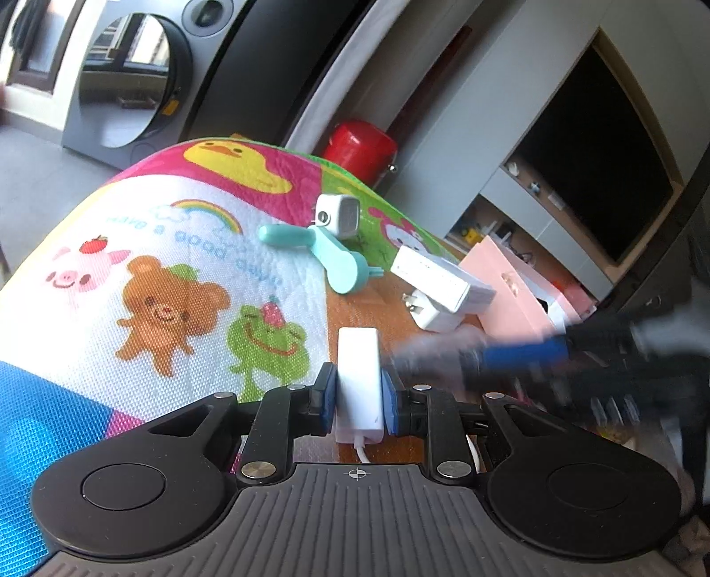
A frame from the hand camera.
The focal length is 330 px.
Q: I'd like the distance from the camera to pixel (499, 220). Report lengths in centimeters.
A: Depth: 217.7cm.
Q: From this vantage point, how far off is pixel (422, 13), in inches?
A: Close to 39.2in.
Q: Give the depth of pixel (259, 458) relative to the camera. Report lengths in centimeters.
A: Pixel (259, 458) sits about 6.4cm away.
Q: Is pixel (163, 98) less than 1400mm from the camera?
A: Yes
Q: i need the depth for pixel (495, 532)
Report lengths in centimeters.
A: It's 4.1cm away.
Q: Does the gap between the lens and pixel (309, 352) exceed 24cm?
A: No
